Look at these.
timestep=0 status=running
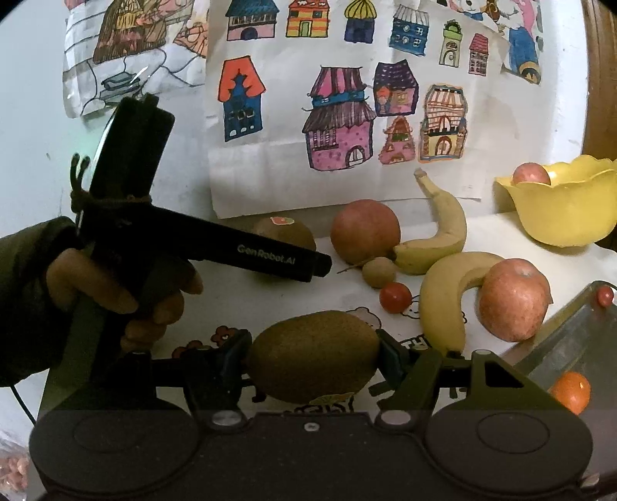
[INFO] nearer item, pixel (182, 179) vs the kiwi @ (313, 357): The kiwi @ (313, 357).
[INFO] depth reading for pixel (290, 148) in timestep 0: 26.8 centimetres.
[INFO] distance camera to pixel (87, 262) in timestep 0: 12.3 centimetres.
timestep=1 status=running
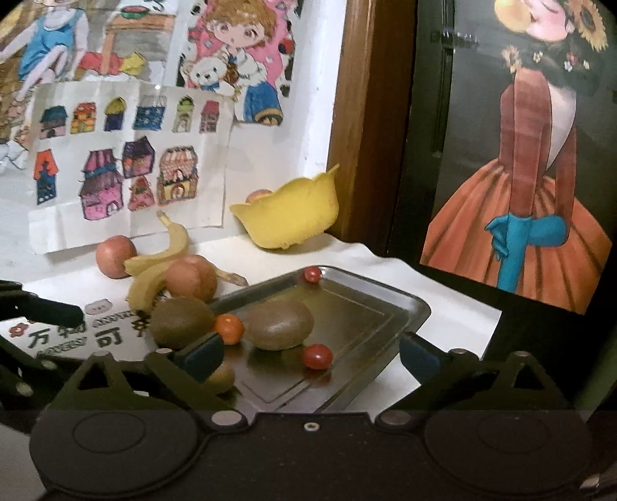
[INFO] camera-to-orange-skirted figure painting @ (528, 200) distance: 59.4 centimetres.
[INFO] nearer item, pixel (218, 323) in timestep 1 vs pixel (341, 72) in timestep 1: Pixel (218, 323) in timestep 1.
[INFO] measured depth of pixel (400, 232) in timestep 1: 80.0 centimetres.
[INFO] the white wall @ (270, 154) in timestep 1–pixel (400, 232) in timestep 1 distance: 42.8 centimetres.
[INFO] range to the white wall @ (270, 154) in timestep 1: 58.6 centimetres.
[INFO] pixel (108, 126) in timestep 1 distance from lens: 32.2 centimetres.
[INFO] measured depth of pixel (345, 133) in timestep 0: 27.6 centimetres.
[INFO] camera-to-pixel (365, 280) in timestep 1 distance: 42.0 centimetres.
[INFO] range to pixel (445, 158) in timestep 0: 32.4 centimetres.
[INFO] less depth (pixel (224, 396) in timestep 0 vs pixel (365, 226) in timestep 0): Pixel (224, 396) in timestep 0.
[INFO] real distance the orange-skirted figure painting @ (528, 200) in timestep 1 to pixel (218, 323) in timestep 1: 77.6 centimetres.
